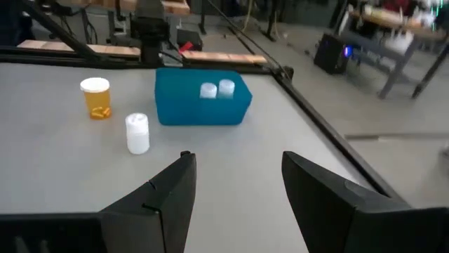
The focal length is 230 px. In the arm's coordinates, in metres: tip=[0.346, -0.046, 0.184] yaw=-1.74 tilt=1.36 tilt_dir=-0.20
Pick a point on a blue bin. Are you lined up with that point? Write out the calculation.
Blue bin: pixel (202, 98)
Where the gripper would land, going straight down: below the picture
Error right in the picture ≈ -0.034 m
Error up in the picture ≈ 0.309 m
Picture right, in the arm's axes = (cos(yaw), sin(yaw)) = (cos(-1.74), sin(-1.74)) = (-0.168, -0.986)
Picture up, in the arm's axes = (-sin(yaw), cos(yaw)) = (0.986, -0.168)
Move = error right * picture right + error up * picture up = -0.034 * (-0.168, -0.986) + 0.309 * (0.986, -0.168) = (0.310, -0.018) m
Goal = tip + move = (0.346, -0.046) + (0.310, -0.018) = (0.656, -0.064) m
Length of the move = sqrt(0.310^2 + (-0.018)^2) = 0.311 m
Lined up (within 0.02 m)? 0.311 >= 0.02, so no
